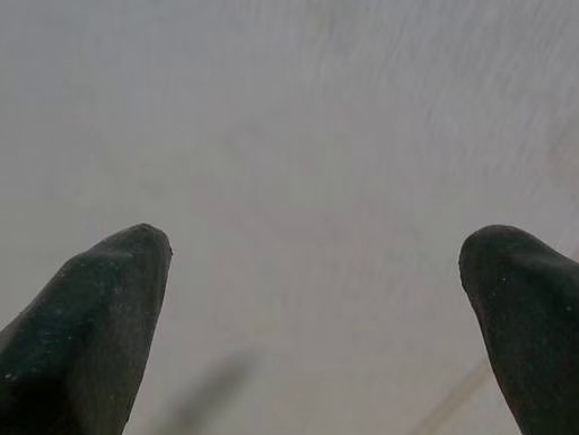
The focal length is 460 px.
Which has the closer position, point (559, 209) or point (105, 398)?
point (105, 398)

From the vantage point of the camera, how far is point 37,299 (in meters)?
0.07

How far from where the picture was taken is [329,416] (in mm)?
238

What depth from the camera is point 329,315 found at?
203 millimetres

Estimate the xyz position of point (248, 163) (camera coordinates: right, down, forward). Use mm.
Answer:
(-16, -21, 178)

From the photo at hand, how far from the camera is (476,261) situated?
0.318ft

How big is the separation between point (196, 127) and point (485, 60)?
0.340 feet

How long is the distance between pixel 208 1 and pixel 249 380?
0.18 metres

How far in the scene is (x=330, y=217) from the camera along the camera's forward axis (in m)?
0.18

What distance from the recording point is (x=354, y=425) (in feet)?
0.77

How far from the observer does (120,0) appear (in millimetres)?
162

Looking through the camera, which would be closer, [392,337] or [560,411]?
[560,411]

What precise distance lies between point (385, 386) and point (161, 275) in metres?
0.15

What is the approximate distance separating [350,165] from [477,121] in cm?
4.4

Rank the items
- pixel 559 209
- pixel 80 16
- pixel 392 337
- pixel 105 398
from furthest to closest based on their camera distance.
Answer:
pixel 392 337 → pixel 80 16 → pixel 559 209 → pixel 105 398

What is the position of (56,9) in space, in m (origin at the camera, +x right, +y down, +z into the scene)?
(-0.088, -0.079, 0.172)

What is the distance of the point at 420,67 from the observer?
14.1cm

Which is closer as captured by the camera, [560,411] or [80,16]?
[560,411]

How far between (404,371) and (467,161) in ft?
0.33

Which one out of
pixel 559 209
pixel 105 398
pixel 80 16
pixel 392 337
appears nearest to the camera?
pixel 105 398

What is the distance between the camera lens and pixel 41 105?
19.8 cm

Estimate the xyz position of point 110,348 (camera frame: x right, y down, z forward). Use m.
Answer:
(-0.027, 0.020, 0.067)

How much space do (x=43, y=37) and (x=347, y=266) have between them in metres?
0.15
